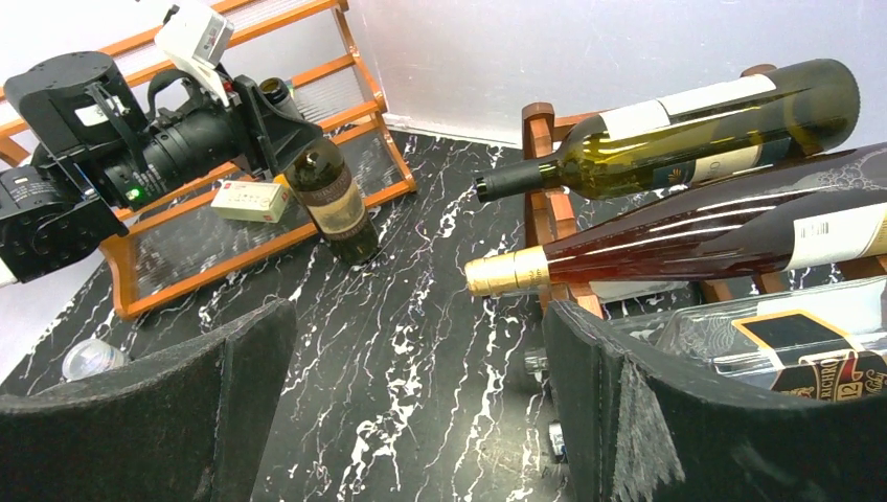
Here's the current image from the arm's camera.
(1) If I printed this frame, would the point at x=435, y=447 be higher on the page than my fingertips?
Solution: no
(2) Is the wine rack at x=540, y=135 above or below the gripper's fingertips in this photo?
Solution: above
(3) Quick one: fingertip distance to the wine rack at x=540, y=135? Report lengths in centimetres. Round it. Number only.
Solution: 31
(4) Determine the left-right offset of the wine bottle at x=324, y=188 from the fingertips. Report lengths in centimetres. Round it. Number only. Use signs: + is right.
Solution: -13
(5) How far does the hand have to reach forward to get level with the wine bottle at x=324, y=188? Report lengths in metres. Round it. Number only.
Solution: 0.33
